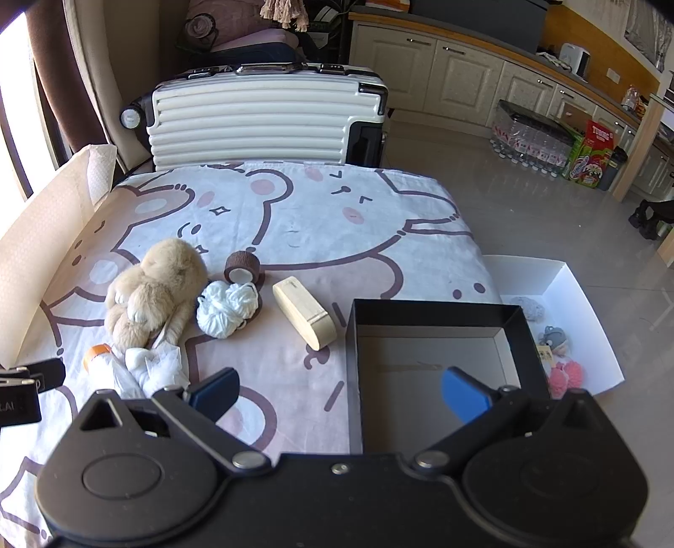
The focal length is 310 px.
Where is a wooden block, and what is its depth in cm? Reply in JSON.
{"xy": [306, 312], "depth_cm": 32.3}
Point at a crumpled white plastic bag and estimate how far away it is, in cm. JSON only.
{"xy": [156, 365], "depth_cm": 27.0}
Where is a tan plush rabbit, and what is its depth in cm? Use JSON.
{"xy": [154, 291], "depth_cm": 29.4}
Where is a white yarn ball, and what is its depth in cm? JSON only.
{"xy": [228, 308], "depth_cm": 32.4}
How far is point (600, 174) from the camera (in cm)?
121.1
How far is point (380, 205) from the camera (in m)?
0.534
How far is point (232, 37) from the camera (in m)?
0.567
